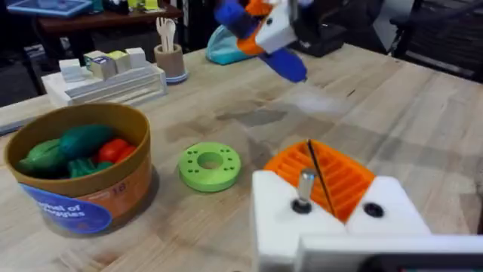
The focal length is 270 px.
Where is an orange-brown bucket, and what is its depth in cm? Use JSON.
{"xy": [89, 203], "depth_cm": 26.9}
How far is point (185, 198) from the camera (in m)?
0.360
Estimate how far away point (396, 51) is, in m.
1.648
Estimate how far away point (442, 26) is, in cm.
147.4
